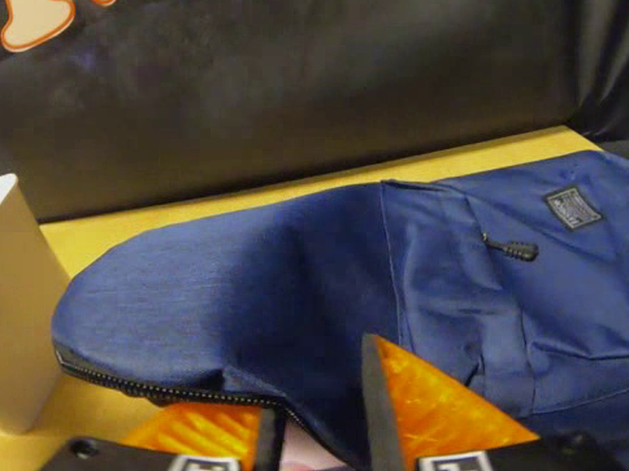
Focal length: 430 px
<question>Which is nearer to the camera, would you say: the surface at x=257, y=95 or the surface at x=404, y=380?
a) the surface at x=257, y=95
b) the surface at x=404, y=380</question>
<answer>b</answer>
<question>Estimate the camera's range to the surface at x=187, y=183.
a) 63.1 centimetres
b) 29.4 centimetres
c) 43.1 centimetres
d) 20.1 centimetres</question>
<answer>a</answer>
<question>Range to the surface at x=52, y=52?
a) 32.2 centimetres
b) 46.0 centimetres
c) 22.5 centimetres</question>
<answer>b</answer>
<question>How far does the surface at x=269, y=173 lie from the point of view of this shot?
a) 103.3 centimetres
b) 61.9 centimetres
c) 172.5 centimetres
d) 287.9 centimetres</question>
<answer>b</answer>
